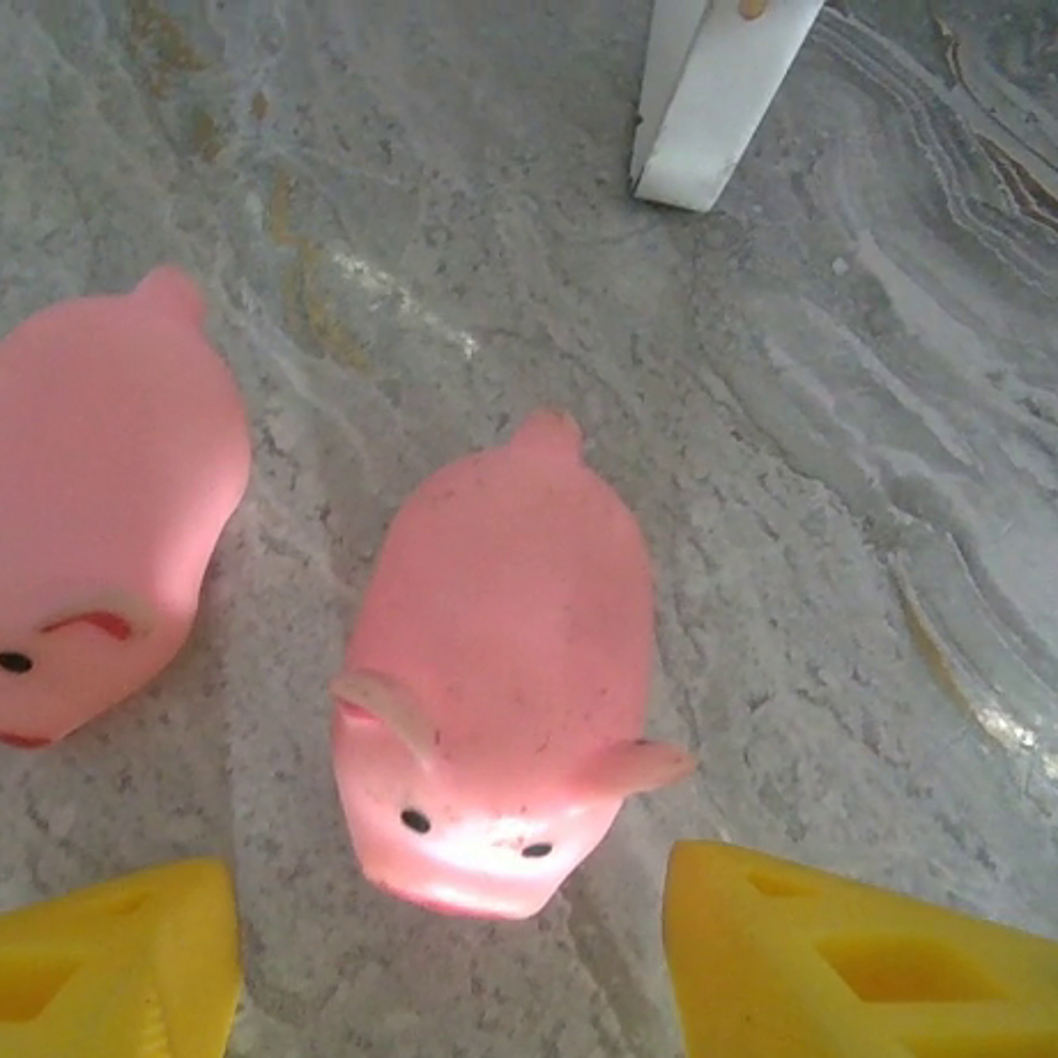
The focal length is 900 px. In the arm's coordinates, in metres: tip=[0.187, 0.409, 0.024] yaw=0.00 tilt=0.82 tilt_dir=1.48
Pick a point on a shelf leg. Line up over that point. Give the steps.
Shelf leg: pixel (714, 93)
Where the gripper would land: (450, 893)
Offset right in the image ≈ 0.033 m
Offset up in the image ≈ 0.091 m
Image right, in the arm's axes = (cos(yaw), sin(yaw)) = (cos(0.00), sin(0.00)) = (1.000, 0.000)
Image up, in the arm's axes = (-sin(yaw), cos(yaw)) = (0.000, 1.000)
Move = offset right × image right + offset up × image up = 0.033 × (1.000, 0.000) + 0.091 × (0.000, 1.000) = (0.033, 0.091) m
Target = tip + move = (0.187, 0.409) + (0.033, 0.091) = (0.220, 0.500) m
Length of the move = √(0.033² + 0.091²) = 0.097 m
Lined up to begin with (within 0.02 m)? 0.097 ≥ 0.02, so no
